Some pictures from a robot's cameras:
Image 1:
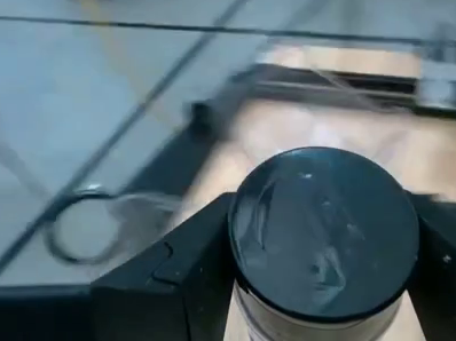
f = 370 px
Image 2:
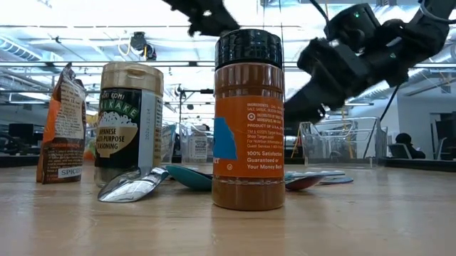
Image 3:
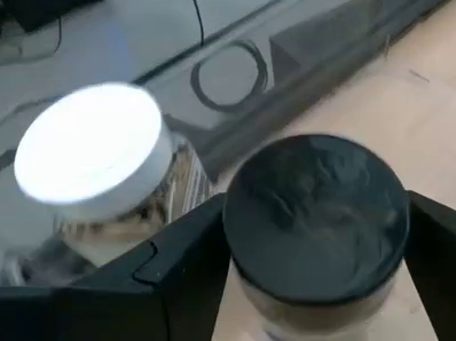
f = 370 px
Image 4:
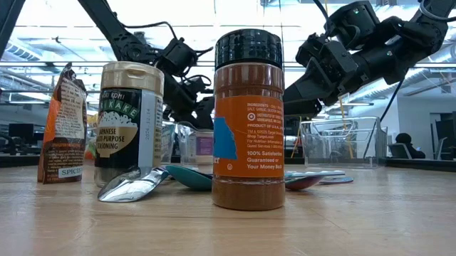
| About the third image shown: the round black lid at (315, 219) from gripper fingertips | 28 millimetres |
